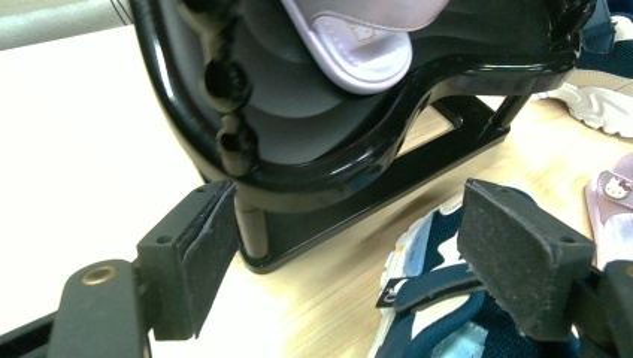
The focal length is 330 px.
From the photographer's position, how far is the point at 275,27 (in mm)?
163

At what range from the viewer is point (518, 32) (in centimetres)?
22.2

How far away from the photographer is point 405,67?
16.8cm

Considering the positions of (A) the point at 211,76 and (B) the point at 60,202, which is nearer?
(A) the point at 211,76

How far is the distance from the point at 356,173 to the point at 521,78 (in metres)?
0.135

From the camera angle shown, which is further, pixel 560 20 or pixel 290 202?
pixel 560 20

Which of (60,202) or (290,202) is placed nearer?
(290,202)

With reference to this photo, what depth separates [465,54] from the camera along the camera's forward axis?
0.188m

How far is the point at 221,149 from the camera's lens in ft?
0.419

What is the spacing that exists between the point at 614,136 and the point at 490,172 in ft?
0.509

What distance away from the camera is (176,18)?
14.5 cm

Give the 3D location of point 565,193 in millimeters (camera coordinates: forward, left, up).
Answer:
(277, -214, -12)

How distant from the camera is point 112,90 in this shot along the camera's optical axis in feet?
1.012

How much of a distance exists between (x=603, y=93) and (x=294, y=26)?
31.8 centimetres

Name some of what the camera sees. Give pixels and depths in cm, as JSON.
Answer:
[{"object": "black rack", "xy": [359, 172], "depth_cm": 14.7}, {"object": "navy-and-white sneaker", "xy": [448, 312], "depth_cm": 12.6}, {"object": "sandal", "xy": [614, 188], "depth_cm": 24.8}]

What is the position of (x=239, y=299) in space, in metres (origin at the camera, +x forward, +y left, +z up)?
(0.208, 0.050, -0.077)

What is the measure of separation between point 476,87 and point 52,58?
15.64 inches

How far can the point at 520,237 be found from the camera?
7.1 centimetres
